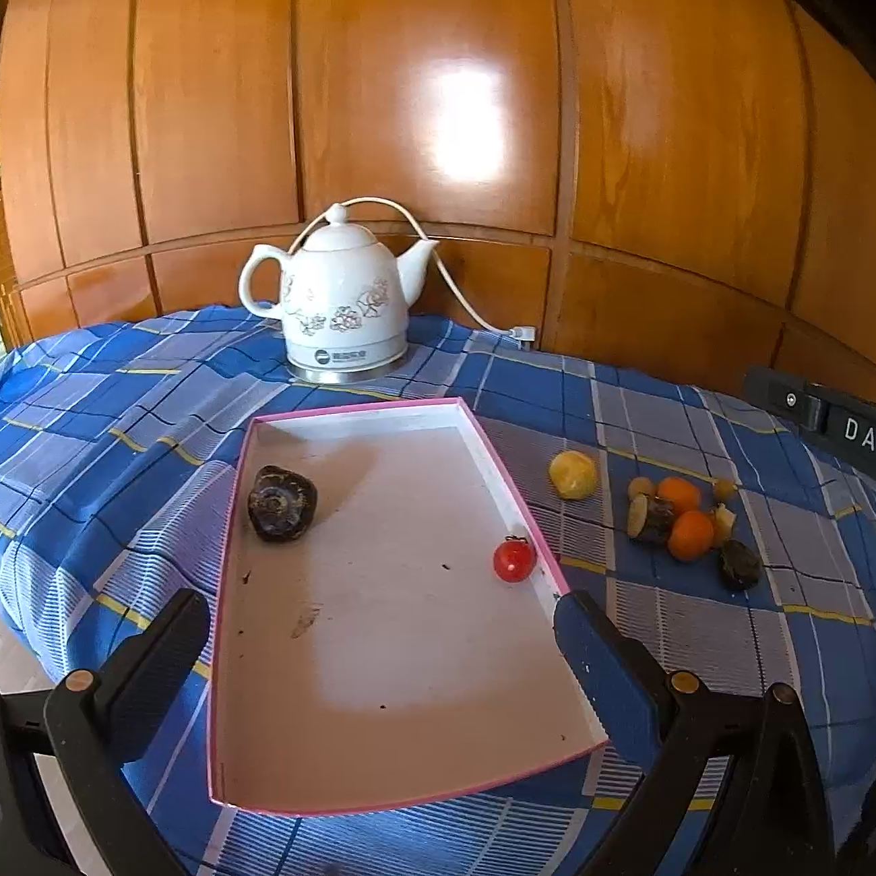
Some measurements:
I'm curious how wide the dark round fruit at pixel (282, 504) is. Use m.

0.05 metres

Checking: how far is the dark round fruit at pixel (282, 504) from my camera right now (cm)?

27 centimetres

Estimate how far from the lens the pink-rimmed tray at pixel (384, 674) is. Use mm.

201 millimetres

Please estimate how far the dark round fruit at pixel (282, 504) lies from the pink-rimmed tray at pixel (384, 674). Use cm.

13 centimetres

